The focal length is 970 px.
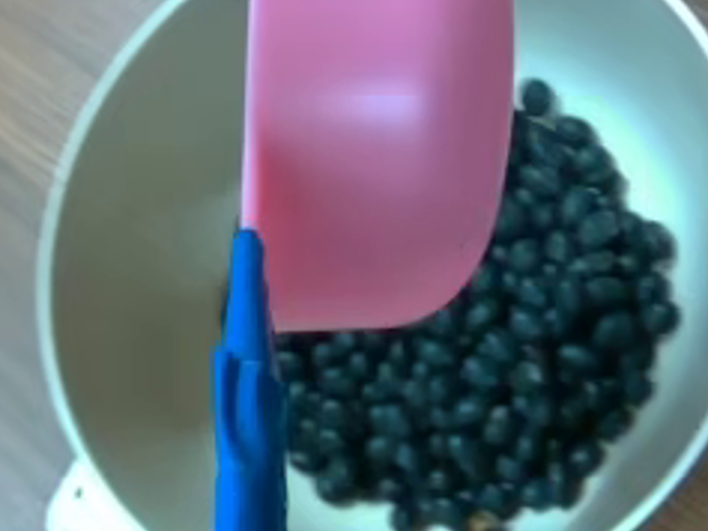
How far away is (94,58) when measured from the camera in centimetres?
39.0

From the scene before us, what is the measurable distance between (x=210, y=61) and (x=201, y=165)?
32mm

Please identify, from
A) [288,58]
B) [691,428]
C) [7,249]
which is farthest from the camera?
[7,249]

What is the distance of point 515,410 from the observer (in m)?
0.243

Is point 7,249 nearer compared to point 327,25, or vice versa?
point 327,25

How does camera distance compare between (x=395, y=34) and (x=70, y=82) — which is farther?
(x=70, y=82)

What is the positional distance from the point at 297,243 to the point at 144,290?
0.479ft

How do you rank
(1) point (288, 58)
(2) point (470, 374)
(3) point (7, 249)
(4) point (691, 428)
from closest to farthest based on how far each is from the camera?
(1) point (288, 58) < (4) point (691, 428) < (2) point (470, 374) < (3) point (7, 249)

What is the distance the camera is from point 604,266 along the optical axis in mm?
247

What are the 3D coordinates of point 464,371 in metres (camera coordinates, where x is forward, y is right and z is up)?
(0.248, 0.027, -0.027)

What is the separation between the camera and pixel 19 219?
385 mm

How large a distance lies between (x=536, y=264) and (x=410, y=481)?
65mm

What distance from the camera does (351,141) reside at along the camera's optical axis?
128mm

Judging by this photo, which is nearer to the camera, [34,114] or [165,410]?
[165,410]

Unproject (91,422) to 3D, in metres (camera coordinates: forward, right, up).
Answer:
(0.234, -0.065, -0.039)

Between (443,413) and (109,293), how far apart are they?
94mm

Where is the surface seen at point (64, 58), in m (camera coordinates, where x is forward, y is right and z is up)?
(0.397, -0.122, 0.087)

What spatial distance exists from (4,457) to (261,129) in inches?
11.00

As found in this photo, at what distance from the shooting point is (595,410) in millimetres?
241

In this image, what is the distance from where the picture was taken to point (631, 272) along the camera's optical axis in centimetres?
24.7

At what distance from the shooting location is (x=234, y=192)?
0.952ft

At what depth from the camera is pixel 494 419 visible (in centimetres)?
24.2

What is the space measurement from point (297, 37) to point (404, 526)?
15.7 cm
